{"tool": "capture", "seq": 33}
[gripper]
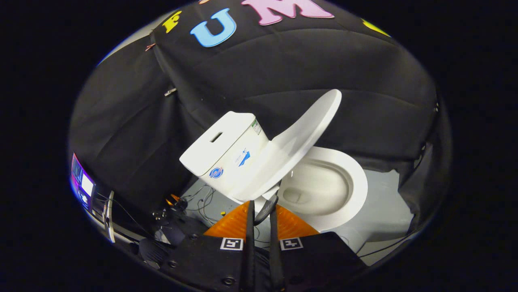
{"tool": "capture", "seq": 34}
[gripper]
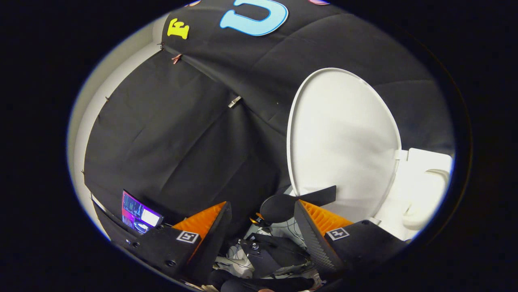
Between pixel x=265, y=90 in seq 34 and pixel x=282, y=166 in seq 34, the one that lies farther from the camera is pixel x=282, y=166 in seq 34.
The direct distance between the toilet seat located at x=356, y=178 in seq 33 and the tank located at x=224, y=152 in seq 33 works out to 45.2 centimeters.
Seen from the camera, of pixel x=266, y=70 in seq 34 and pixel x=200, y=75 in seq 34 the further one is pixel x=200, y=75 in seq 34.
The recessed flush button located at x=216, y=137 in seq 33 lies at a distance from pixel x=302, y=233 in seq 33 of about 55.7 centimeters.
